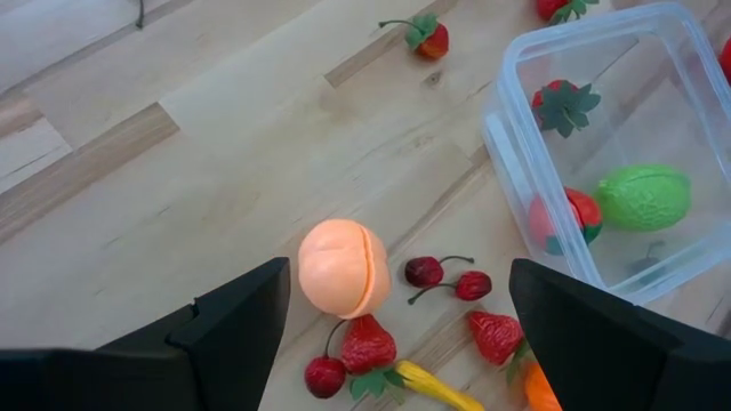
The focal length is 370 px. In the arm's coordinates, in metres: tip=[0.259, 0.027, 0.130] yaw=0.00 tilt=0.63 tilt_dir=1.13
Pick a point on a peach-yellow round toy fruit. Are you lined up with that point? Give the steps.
Peach-yellow round toy fruit: pixel (344, 267)
Where the gripper would land if lowered vertically: (339, 280)
Error right in the picture ≈ 0.002 m
Error up in the picture ≈ 0.007 m
Picture right, in the arm's axes = (cos(yaw), sin(yaw)) = (cos(0.00), sin(0.00)) = (1.000, 0.000)
Picture up, in the arm's axes = (-sin(yaw), cos(yaw)) = (0.000, 1.000)
Move = error right × picture right + error up × picture up = 0.002 × (1.000, 0.000) + 0.007 × (0.000, 1.000) = (0.002, 0.007) m
Target = tip + move = (0.259, 0.027) + (0.002, 0.007) = (0.261, 0.034) m
Length of the move = √(0.002² + 0.007²) = 0.007 m
Lined up (within 0.02 m)? 0.007 < 0.02, so yes
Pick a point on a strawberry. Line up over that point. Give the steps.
Strawberry: pixel (496, 329)
Where the gripper would land if lowered vertically: (339, 280)
Error right in the picture ≈ 0.105 m
Error up in the picture ≈ -0.029 m
Picture right, in the arm's axes = (cos(yaw), sin(yaw)) = (cos(0.00), sin(0.00)) = (1.000, 0.000)
Picture up, in the arm's axes = (-sin(yaw), cos(yaw)) = (0.000, 1.000)
Move = error right × picture right + error up × picture up = 0.105 × (1.000, 0.000) + (-0.029) × (0.000, 1.000) = (0.105, -0.029) m
Target = tip + move = (0.259, 0.027) + (0.105, -0.029) = (0.364, -0.002) m
Length of the move = √(0.105² + (-0.029)²) = 0.109 m
Lined up already (within 0.02 m)? 0.109 ≥ 0.02, so no
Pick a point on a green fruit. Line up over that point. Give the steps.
Green fruit: pixel (643, 193)
Where the gripper would land if lowered vertically: (339, 280)
Error right in the picture ≈ 0.212 m
Error up in the picture ≈ 0.060 m
Picture right, in the arm's axes = (cos(yaw), sin(yaw)) = (cos(0.00), sin(0.00)) = (1.000, 0.000)
Picture up, in the arm's axes = (-sin(yaw), cos(yaw)) = (0.000, 1.000)
Move = error right × picture right + error up × picture up = 0.212 × (1.000, 0.000) + 0.060 × (0.000, 1.000) = (0.212, 0.060) m
Target = tip + move = (0.259, 0.027) + (0.212, 0.060) = (0.471, 0.087) m
Length of the move = √(0.212² + 0.060²) = 0.220 m
Lined up already (within 0.02 m)? 0.220 ≥ 0.02, so no
